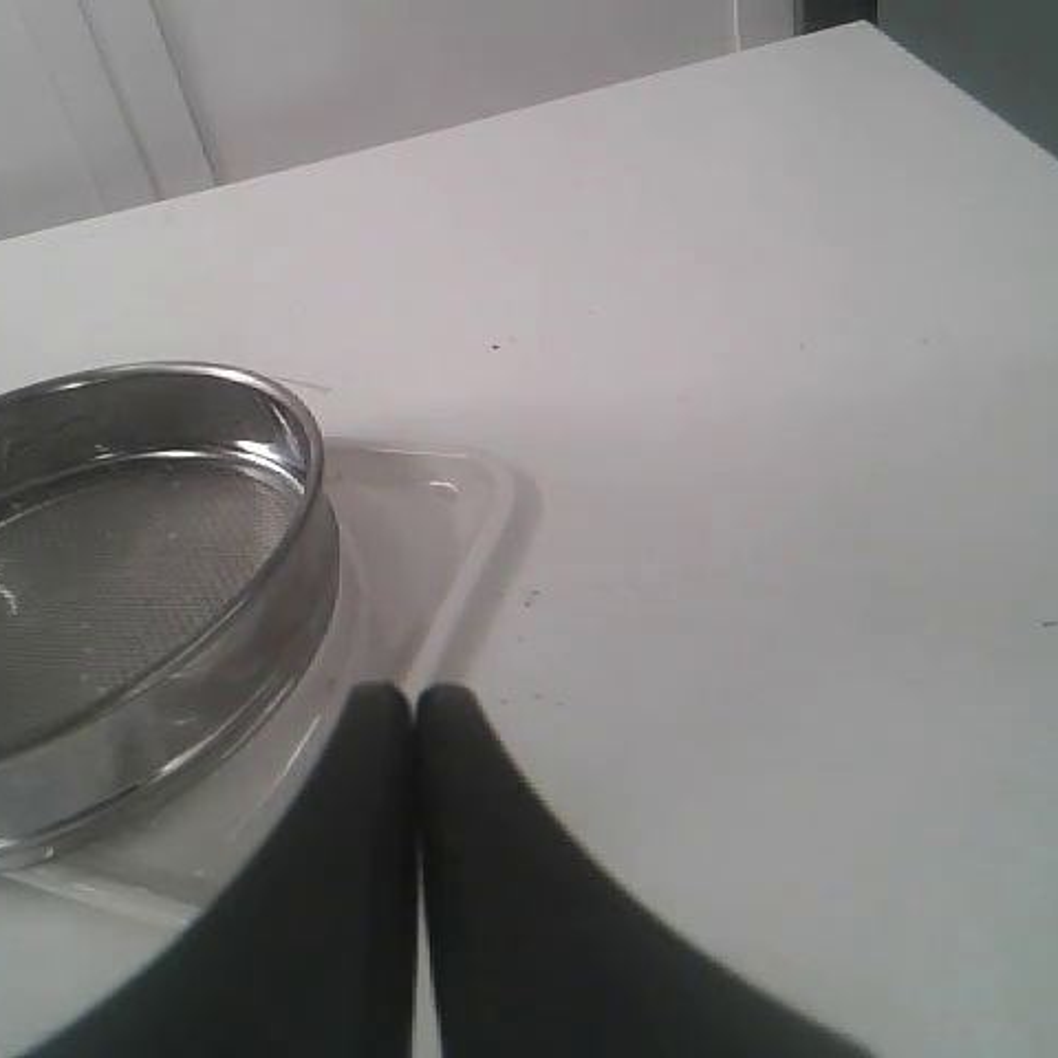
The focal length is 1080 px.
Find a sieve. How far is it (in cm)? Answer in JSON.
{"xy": [89, 594], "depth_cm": 40.6}
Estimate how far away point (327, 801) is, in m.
0.090
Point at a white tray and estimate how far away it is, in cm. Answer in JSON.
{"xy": [422, 516], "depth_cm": 40.9}
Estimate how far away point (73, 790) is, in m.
0.320
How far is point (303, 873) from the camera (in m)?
0.079
